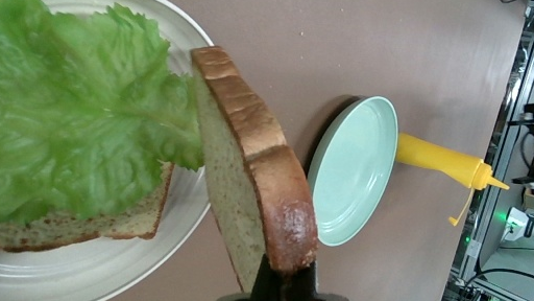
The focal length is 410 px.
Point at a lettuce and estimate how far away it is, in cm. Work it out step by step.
Position in the image: (70, 119)
Edges: (89, 16), (89, 216)
Size in the image = 216 − 16 = 200 px
Actual size ≈ 10.4 cm
Distance from the camera = focal length × actual size ÷ size in the image = 410 × 10.4 ÷ 200 = 21.3 cm
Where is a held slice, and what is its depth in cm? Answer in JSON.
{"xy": [249, 171], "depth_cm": 13.3}
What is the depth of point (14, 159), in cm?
18.8
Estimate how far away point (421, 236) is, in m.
0.971
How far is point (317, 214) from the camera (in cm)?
50.3
